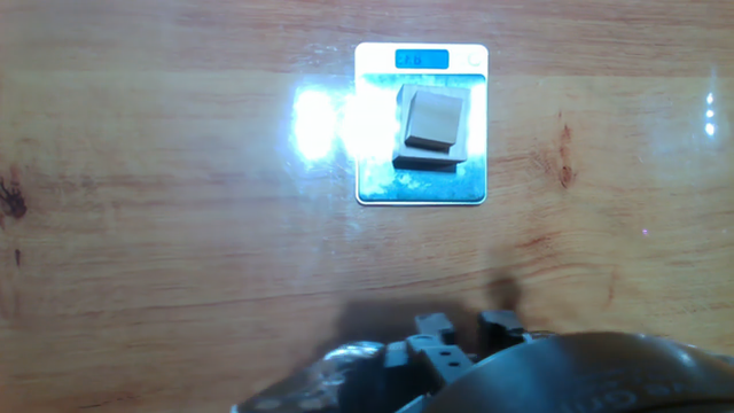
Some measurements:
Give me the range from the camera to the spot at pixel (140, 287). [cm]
~41.4 centimeters.

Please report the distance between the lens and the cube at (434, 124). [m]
~0.331 meters.

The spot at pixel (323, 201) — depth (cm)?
~42.1 centimeters.

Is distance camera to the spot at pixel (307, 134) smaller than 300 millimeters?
No.

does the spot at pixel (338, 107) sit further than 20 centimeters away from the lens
Yes.

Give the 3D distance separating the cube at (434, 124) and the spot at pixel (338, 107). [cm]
~11.6 centimeters.

